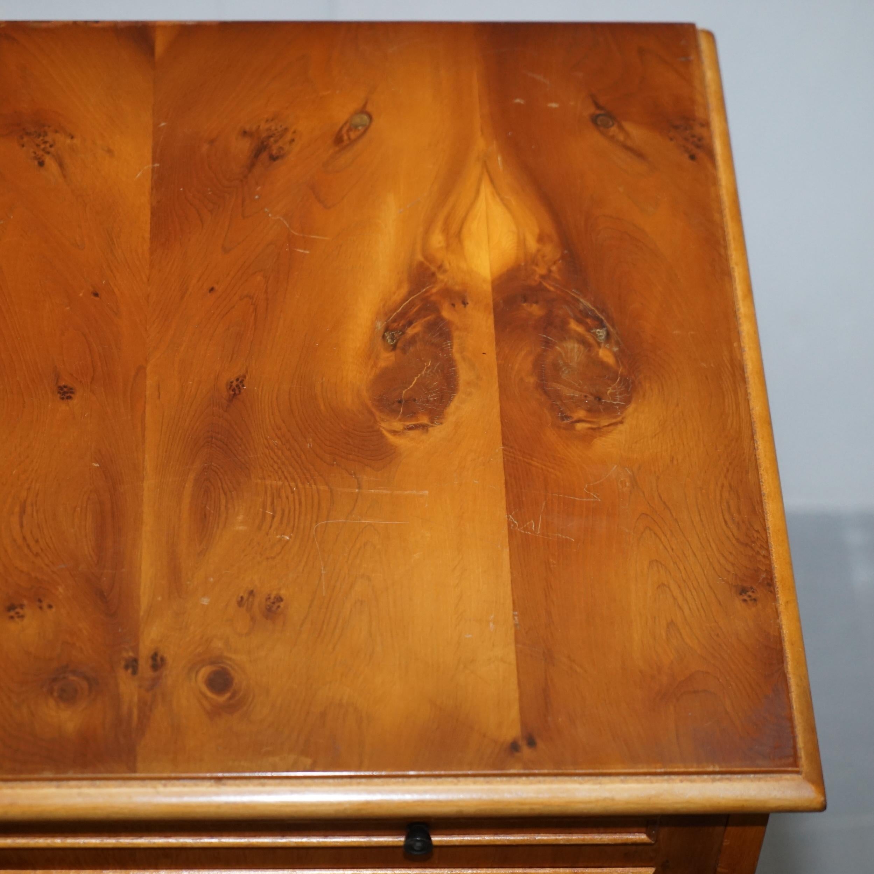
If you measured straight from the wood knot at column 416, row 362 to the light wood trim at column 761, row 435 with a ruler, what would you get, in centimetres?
17.4cm.
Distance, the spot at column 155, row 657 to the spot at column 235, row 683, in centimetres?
3.9cm.
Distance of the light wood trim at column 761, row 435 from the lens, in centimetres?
73.3cm.
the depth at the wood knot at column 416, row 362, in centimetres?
74.6cm.
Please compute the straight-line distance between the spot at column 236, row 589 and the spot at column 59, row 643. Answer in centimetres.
8.3cm.
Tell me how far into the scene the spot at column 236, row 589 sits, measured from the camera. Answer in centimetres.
69.1cm.
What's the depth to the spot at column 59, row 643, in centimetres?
67.8cm.
